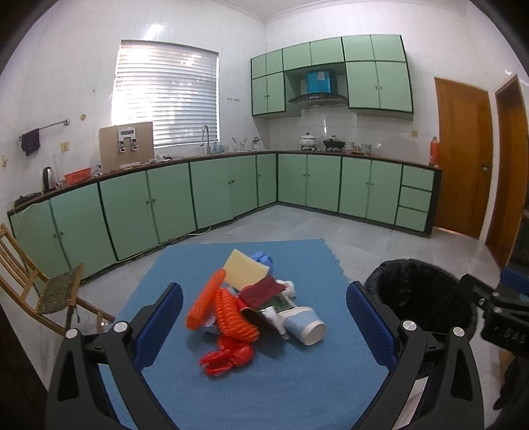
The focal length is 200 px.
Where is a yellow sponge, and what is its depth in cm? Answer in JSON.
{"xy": [243, 272], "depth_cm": 43.8}
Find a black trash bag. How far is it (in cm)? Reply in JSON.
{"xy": [421, 293], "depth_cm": 47.0}
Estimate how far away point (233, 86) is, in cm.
240.2
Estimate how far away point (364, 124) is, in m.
2.215
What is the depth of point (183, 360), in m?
0.278
